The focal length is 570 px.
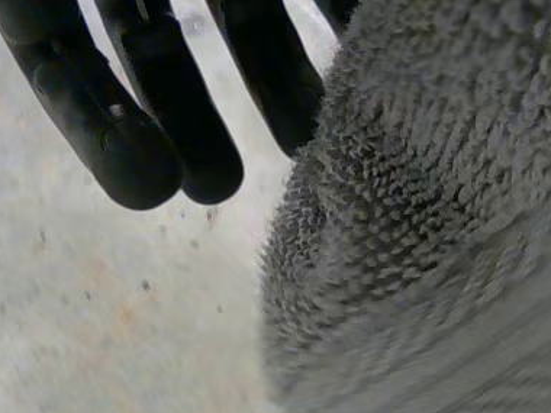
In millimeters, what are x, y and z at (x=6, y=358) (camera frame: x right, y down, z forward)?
(-271, 154, 581)

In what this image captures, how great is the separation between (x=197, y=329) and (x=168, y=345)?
0.103 feet

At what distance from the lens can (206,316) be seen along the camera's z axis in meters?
0.549

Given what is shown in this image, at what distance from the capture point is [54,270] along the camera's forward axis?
2.012 feet

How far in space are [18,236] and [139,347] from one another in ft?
0.682

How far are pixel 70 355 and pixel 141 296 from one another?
89 mm

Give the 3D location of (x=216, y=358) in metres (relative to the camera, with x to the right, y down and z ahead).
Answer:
(-0.054, 0.141, 0.528)

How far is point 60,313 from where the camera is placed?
0.589 m

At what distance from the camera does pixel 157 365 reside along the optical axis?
0.538 metres

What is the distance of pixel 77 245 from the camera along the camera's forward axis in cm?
62.0

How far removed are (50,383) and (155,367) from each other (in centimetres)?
11.0

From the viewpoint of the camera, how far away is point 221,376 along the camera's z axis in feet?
1.711

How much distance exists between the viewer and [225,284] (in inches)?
22.01

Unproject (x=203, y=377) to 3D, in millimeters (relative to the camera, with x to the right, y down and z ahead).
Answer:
(-66, 158, 524)

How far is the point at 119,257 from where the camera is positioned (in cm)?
60.1

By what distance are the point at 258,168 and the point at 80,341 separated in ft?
0.820

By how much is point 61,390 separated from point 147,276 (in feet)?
0.441

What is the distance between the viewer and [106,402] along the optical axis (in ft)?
1.754
